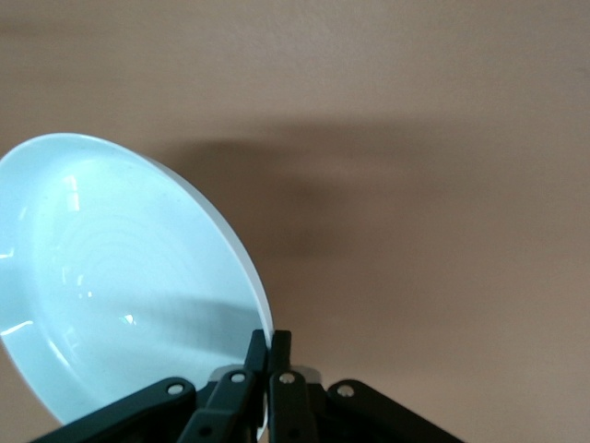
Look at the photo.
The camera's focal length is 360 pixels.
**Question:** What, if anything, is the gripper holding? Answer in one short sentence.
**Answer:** It is holding a round, shiny white or pale blue dish by its rim.

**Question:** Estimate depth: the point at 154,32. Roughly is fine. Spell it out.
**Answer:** Two hundred seventy-seven millimetres.

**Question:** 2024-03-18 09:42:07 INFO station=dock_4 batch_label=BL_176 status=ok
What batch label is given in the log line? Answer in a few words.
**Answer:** The batch label is BL_176.

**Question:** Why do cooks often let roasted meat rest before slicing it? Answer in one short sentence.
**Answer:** Resting helps the meat keep more of its juices when it is cut.

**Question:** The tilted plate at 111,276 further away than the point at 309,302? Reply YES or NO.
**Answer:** NO.

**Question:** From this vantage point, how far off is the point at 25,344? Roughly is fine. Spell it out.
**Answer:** Two hundred one millimetres.

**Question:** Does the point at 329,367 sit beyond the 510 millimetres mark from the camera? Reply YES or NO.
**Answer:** NO.

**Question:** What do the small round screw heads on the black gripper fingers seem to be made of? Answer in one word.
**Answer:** Metal

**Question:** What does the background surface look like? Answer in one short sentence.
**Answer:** It is a plain, smooth tan surface with a soft shadow on it.

